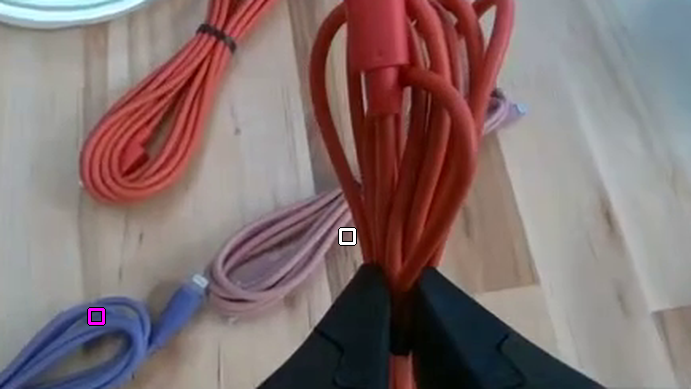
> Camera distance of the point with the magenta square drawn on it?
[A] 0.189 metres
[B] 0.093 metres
A
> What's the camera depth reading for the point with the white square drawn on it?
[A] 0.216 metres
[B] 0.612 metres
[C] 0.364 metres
A
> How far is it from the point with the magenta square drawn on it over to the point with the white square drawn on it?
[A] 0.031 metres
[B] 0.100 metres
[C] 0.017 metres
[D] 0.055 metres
B
